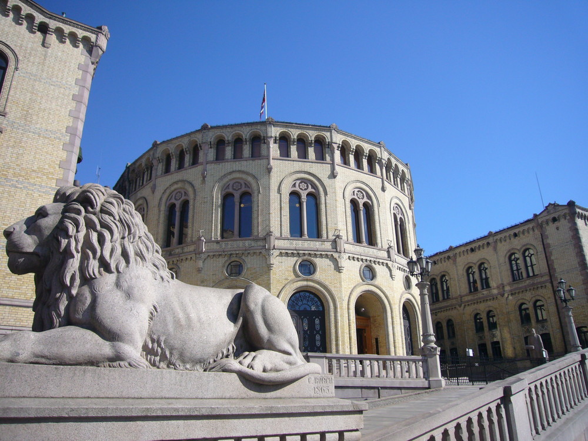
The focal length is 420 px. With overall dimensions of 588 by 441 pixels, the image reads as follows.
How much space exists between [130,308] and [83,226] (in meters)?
0.79

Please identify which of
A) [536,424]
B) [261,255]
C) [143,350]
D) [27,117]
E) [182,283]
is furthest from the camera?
[261,255]

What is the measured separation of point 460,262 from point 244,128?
2777 centimetres

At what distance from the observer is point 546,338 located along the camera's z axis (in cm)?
3444

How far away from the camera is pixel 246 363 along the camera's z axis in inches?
133

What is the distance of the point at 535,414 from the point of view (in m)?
6.23

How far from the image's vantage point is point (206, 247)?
2436cm

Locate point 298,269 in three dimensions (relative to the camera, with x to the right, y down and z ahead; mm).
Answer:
(283, 2779, 23969)

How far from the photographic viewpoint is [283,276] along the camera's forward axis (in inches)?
928

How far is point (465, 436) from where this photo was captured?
4285 millimetres

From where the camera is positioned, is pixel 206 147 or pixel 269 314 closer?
pixel 269 314

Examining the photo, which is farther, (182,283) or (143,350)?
(182,283)

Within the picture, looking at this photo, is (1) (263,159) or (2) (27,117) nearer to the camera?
(2) (27,117)

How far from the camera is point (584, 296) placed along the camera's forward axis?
32.5 metres

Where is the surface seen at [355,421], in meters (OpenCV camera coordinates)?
(0.50, 1.63, 3.44)

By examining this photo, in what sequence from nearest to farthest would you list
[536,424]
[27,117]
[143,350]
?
[143,350] < [536,424] < [27,117]

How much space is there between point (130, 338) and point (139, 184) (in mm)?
29233

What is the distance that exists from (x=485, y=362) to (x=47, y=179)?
25.6m

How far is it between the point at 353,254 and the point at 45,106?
680 inches

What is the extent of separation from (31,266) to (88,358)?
103 centimetres

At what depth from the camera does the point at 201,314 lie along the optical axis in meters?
3.52

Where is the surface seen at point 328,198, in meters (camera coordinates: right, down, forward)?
(2.16, -1.36, 26.09)

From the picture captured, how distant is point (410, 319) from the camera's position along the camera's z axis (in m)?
27.6
